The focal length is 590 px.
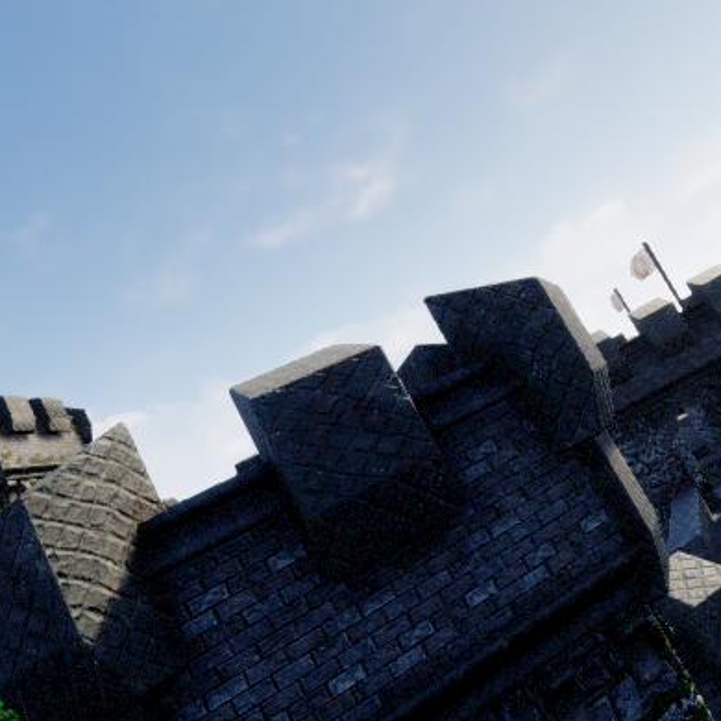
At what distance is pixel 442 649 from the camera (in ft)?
17.5

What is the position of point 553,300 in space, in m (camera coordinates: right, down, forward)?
(2.10, -0.63, 6.32)

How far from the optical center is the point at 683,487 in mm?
21984

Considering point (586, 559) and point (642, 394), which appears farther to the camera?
point (642, 394)

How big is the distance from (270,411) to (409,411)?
1.28 meters

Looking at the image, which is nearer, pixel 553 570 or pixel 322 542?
pixel 322 542

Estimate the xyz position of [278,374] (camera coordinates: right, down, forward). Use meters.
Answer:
(-0.84, 0.17, 6.19)

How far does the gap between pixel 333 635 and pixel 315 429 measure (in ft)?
6.12

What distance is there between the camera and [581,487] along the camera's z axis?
242 inches

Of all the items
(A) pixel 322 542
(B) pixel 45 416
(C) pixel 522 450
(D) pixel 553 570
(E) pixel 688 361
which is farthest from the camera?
(B) pixel 45 416

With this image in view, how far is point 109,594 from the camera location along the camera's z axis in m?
4.77

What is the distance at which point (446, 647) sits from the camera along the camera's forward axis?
535cm

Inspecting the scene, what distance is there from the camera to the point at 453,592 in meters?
5.54

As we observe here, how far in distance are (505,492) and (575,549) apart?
0.94 m

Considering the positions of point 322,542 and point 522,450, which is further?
point 522,450

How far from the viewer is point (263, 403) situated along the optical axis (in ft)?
17.5

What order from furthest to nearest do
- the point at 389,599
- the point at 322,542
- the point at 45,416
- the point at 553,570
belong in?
1. the point at 45,416
2. the point at 553,570
3. the point at 389,599
4. the point at 322,542

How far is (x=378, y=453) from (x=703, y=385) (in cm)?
2132

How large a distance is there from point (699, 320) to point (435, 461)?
20.8 m

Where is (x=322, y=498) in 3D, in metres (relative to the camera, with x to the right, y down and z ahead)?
(-0.32, 1.22, 5.12)

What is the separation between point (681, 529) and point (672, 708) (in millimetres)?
13211

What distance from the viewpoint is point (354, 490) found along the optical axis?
519cm

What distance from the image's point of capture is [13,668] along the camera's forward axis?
4785 millimetres
